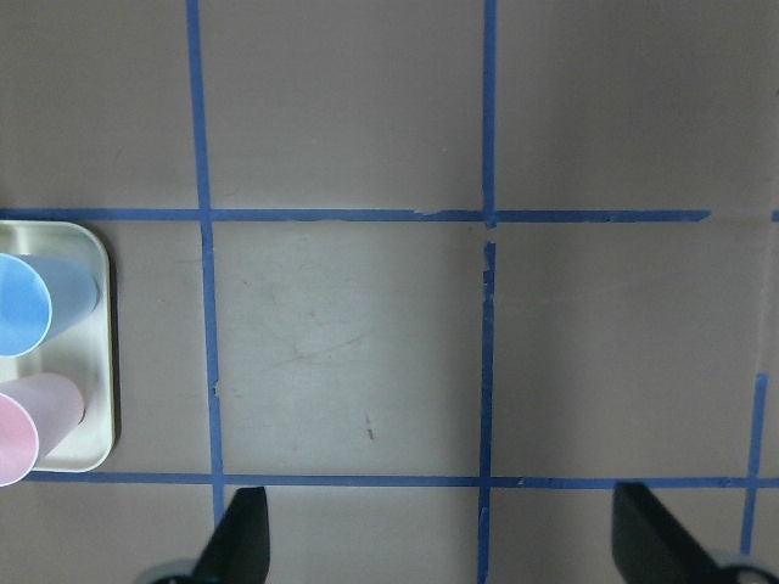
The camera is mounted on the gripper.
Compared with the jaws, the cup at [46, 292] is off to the left.
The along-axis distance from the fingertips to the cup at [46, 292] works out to 24.5 cm.
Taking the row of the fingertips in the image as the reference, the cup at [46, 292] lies above it.
